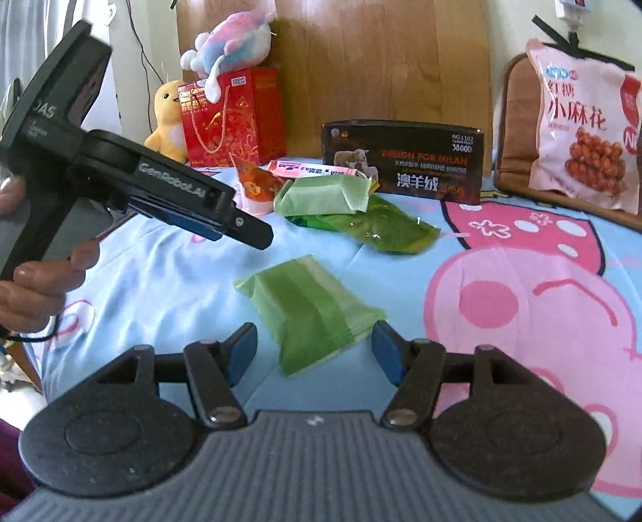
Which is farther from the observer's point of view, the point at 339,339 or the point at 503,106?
the point at 503,106

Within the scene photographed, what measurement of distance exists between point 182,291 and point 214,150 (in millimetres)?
460

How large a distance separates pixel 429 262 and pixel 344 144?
0.206 metres

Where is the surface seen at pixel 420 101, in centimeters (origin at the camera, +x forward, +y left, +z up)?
(46.1, -19.3, 27.8)

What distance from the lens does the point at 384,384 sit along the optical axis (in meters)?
0.135

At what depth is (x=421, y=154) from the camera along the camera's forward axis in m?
0.314

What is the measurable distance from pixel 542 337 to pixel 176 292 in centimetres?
26.1

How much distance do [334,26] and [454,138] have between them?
14.42 inches

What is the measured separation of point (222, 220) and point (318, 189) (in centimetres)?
13.2

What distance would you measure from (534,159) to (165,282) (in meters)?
0.564

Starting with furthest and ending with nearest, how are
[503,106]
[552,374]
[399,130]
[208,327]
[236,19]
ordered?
[236,19], [503,106], [399,130], [208,327], [552,374]

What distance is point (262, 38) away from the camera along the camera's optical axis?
463 mm

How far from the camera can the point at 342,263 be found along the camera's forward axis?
0.749 ft

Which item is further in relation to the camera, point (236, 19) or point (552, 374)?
point (236, 19)

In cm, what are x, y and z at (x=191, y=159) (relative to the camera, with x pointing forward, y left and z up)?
(63.2, 28.2, 22.7)

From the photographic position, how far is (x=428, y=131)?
29.8 cm

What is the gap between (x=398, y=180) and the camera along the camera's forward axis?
342 millimetres

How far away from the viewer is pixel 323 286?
177 millimetres

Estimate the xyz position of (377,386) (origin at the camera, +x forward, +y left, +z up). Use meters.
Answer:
(0.135, -0.032, -0.064)

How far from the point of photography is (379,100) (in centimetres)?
49.6

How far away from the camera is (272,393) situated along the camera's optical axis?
5.46 inches

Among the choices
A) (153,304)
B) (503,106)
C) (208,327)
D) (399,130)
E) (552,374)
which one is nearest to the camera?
(552,374)

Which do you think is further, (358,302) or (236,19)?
(236,19)
